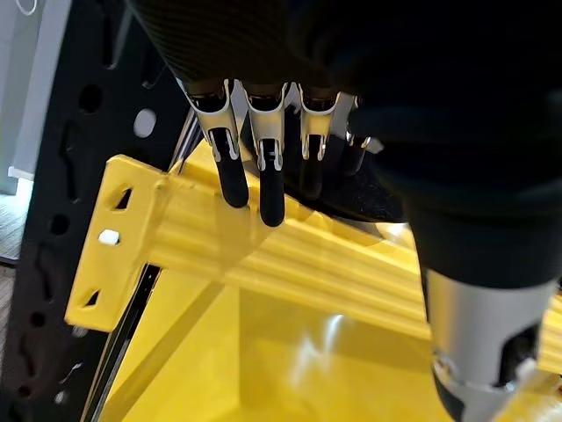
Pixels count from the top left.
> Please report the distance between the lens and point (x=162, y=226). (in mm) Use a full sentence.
Point (x=162, y=226) has a depth from the camera of 133 mm.
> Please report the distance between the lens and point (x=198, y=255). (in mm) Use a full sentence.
Point (x=198, y=255) has a depth from the camera of 141 mm.
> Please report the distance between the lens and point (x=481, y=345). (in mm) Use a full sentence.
Point (x=481, y=345) has a depth from the camera of 62 mm.
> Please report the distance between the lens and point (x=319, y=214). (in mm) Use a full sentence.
Point (x=319, y=214) has a depth from the camera of 158 mm.
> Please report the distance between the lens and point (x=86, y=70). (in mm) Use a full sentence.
Point (x=86, y=70) has a depth from the camera of 115 mm.
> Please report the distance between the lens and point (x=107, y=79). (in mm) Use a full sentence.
Point (x=107, y=79) has a depth from the camera of 118 mm.
